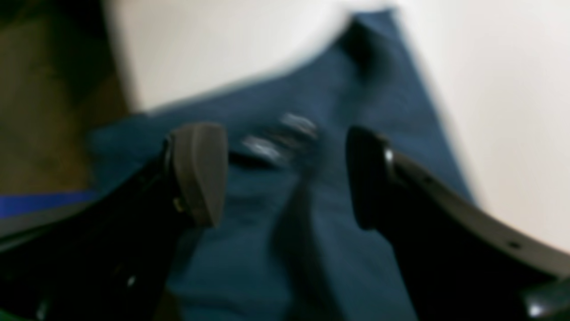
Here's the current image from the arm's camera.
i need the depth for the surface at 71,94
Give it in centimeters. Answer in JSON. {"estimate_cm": 80.4}
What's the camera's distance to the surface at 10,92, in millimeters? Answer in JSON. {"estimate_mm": 786}
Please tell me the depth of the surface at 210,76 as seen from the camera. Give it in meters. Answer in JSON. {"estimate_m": 0.169}
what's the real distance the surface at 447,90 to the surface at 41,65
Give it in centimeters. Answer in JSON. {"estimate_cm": 114.3}
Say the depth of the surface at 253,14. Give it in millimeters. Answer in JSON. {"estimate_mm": 170}
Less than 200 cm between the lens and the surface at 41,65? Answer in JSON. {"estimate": true}
